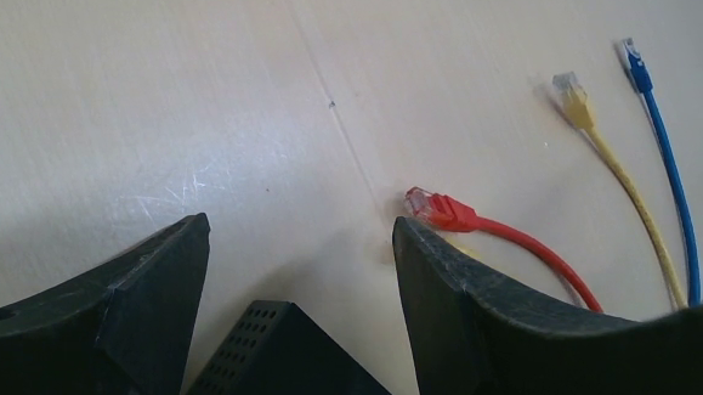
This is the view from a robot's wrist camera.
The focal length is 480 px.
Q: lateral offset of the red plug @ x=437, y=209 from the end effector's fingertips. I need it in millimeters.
The arm's lateral step to align the jaws with the red plug @ x=437, y=209 is 57 mm to the right.
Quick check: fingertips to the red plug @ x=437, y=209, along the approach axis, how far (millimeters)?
The red plug @ x=437, y=209 lies ahead of the gripper tips, along the gripper axis, by 34 mm.
